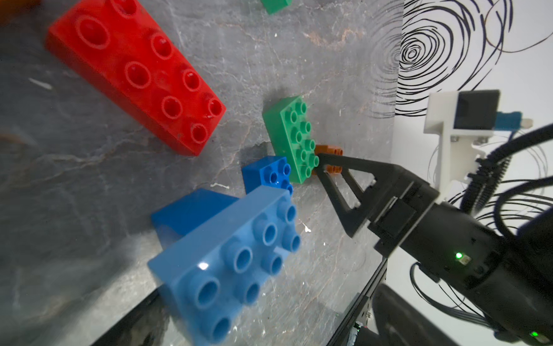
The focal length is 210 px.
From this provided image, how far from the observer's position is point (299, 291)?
24.1cm

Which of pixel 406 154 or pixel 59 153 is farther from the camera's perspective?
pixel 406 154

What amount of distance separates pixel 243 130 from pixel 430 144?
1.901 feet

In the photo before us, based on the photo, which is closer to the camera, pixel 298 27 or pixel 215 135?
pixel 215 135

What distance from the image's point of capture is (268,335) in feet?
0.660

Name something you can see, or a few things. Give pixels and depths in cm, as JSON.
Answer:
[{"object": "darker blue brick", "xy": [189, 211], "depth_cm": 10.6}, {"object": "light blue brick", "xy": [231, 261], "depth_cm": 7.6}]

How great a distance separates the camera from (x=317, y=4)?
0.219 m

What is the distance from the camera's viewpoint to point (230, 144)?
0.147 meters

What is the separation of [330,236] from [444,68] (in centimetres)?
51.8

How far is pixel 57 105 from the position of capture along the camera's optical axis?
79 millimetres

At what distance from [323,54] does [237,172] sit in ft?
0.558

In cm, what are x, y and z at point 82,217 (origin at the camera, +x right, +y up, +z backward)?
(-8.3, -1.8, -8.7)

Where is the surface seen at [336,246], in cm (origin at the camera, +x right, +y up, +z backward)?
(8.8, -10.2, -31.7)

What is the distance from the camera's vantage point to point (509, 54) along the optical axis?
463 millimetres

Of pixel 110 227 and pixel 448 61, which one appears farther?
pixel 448 61

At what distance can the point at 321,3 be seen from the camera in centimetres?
22.6

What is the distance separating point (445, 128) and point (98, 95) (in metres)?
0.240

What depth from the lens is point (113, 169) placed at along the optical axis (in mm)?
95
